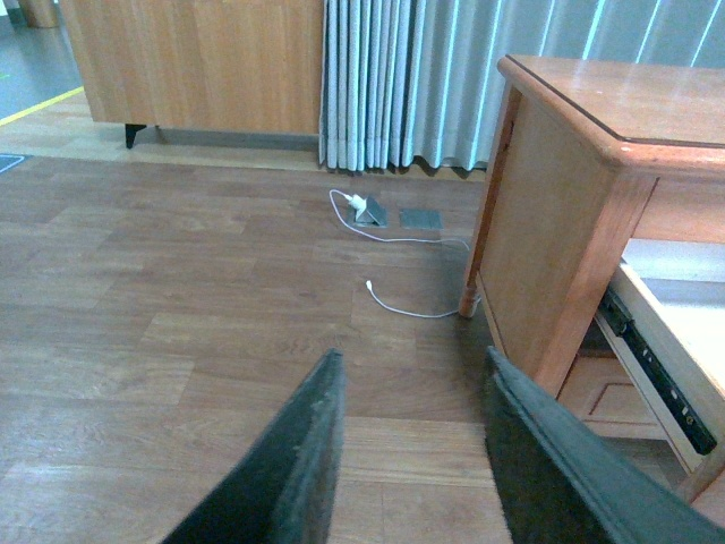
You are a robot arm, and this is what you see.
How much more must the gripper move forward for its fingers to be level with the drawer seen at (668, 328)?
About 22.5 centimeters.
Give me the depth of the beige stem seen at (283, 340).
Not in frame.
